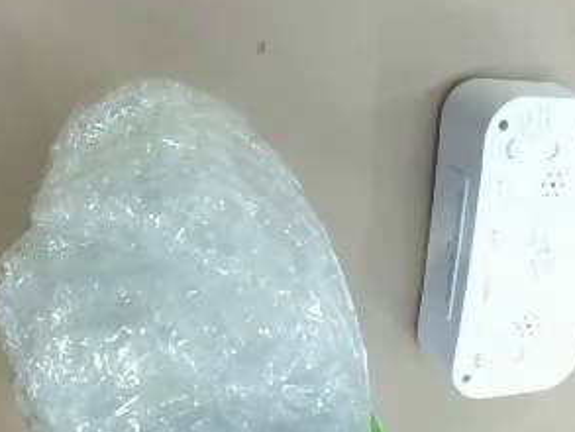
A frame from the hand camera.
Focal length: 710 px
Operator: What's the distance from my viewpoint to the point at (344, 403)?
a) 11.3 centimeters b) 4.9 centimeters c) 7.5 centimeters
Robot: a
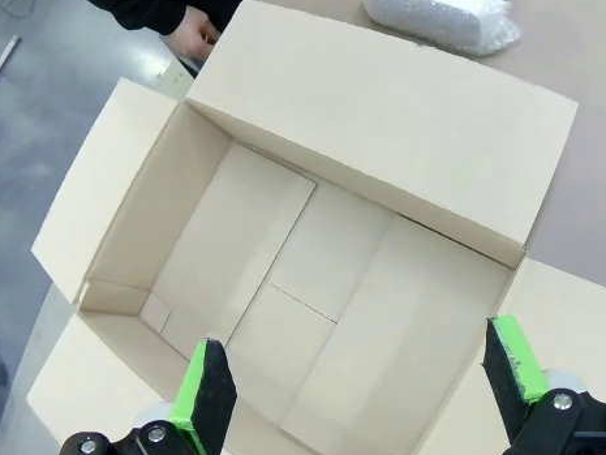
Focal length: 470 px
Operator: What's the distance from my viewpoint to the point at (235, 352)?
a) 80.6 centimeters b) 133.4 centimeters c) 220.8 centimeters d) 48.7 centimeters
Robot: d
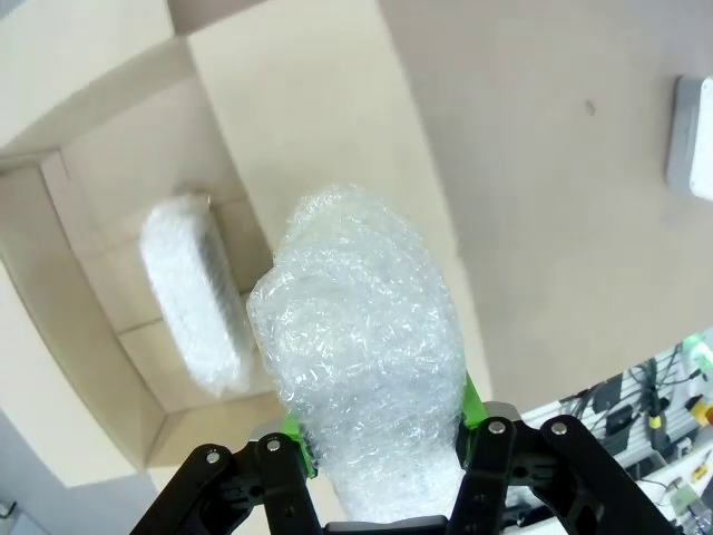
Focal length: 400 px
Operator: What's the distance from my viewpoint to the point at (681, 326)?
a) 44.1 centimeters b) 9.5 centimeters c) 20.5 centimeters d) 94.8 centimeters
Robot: a
